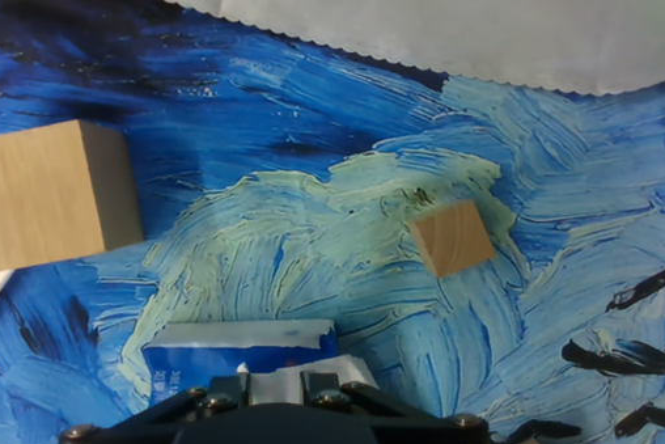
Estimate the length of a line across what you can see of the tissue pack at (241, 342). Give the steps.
True size ≈ 9.4 cm
Edges: (149, 366), (330, 320)
Size in pixels = √((330 - 149)² + (366 - 320)²) = 187 px
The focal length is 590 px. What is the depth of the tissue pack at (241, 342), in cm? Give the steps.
Depth = focal length · true size / size in pixels = 590 · 9.4 / 187 = 29.7 cm
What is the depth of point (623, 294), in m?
0.312
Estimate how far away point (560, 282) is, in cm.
31.3
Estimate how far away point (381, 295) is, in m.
0.315
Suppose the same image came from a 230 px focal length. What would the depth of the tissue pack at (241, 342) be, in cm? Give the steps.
Depth = focal length · true size / size in pixels = 230 · 9.4 / 187 = 11.6 cm
